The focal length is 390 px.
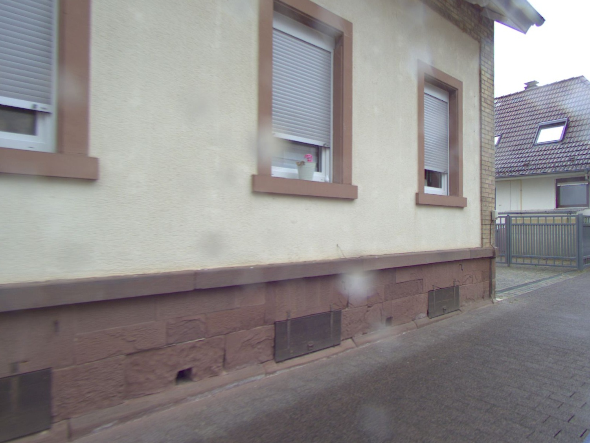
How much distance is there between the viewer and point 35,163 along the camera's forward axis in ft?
8.55

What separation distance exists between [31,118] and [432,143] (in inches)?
206

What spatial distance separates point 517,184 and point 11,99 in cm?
1946

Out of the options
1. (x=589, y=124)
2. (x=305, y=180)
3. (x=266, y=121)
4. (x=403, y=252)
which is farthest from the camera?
(x=589, y=124)

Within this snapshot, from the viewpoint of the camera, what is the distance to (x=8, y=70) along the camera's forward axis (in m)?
2.69

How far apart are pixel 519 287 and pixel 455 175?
147 inches

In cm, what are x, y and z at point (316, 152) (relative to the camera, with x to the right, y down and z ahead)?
(26, -80, 470)

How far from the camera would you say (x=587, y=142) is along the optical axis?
52.4ft

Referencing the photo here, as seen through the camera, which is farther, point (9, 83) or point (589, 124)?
point (589, 124)

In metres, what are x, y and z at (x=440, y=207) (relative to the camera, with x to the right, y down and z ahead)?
(2.24, -0.21, 5.93)

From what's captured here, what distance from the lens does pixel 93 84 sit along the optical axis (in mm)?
2899

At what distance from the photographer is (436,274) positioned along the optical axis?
574 centimetres

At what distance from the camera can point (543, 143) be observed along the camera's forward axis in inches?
695

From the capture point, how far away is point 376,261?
4.76 m

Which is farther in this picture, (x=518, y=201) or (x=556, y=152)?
(x=518, y=201)

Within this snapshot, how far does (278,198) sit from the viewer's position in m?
3.96

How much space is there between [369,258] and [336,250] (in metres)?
0.47

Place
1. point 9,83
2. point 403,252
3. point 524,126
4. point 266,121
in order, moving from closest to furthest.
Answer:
1. point 9,83
2. point 266,121
3. point 403,252
4. point 524,126

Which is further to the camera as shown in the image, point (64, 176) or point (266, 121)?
point (266, 121)

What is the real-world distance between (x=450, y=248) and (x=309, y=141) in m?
3.07

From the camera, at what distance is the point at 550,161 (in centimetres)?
1625

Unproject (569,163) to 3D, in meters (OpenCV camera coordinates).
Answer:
(11.30, -2.28, 15.59)

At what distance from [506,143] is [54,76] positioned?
20708mm
